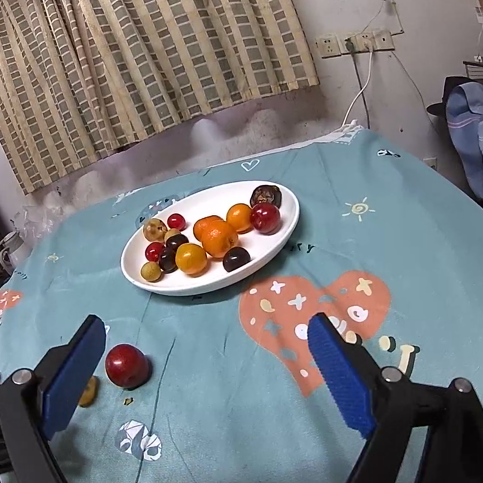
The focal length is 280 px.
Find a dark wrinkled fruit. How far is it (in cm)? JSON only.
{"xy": [269, 194], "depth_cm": 39.0}
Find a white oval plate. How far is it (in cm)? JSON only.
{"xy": [213, 201], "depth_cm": 48.1}
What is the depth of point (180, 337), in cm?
27.2
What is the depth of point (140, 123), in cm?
92.8
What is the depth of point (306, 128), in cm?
102.4
